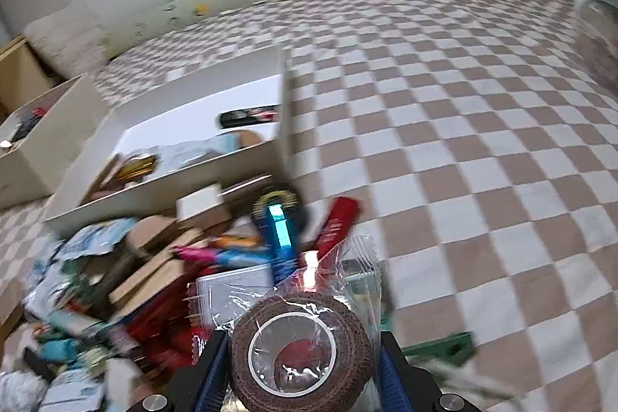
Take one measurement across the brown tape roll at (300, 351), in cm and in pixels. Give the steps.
Physical size: about 4.6 cm
Opposite edges: (231, 359), (372, 359)
Size in the image = 372 - 231 = 141 px
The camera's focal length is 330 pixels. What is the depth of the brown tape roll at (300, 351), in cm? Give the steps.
Depth = focal length * physical size / size in the image = 330 * 4.6 / 141 = 10.8 cm
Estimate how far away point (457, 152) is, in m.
0.265
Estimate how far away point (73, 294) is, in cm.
25.8
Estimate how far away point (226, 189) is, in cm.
27.8
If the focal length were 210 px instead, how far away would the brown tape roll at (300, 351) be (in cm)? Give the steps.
Depth = focal length * physical size / size in the image = 210 * 4.6 / 141 = 6.9 cm
